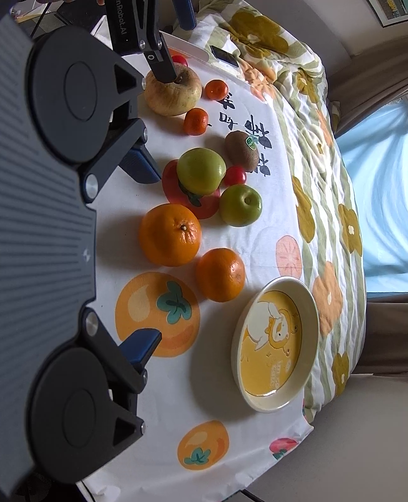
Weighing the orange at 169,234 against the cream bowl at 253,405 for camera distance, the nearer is the orange.
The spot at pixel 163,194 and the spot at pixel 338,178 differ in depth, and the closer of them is the spot at pixel 163,194.
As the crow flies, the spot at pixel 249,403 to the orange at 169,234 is 21.5 cm.
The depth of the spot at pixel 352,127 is 131.1 cm.
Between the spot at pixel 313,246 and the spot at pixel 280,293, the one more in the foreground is the spot at pixel 280,293.
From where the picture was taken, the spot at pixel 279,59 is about 76.3 cm away.
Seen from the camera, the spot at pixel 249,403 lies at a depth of 23.7 cm.
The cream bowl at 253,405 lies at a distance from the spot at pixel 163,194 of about 27.2 cm.
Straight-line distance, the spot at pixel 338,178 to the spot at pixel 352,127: 67.0 cm.
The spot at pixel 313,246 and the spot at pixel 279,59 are 87.0 cm apart.
